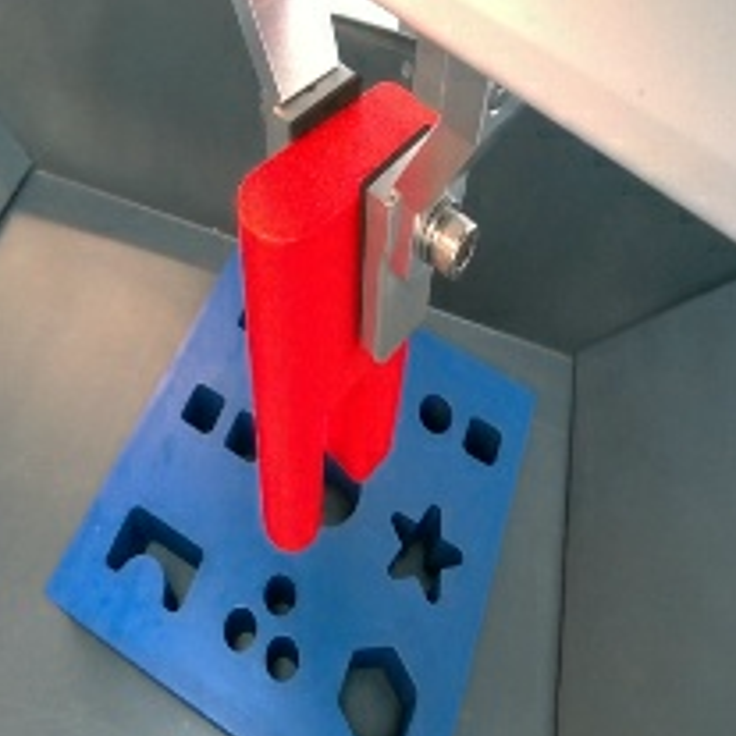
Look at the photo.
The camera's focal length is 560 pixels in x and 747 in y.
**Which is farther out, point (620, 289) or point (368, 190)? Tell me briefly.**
point (620, 289)

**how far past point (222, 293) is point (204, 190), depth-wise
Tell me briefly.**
Roughly 69 mm farther from the camera.

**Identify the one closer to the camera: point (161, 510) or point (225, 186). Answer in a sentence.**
The closer one is point (161, 510).

